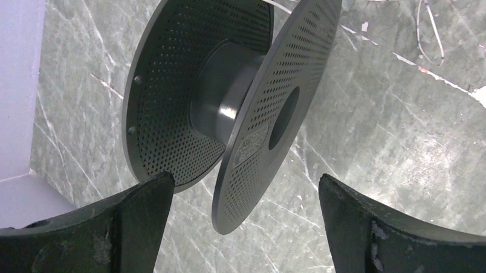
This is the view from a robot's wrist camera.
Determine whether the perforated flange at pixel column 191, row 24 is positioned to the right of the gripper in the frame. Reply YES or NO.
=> NO
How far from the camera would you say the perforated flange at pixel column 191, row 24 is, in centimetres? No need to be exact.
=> 15
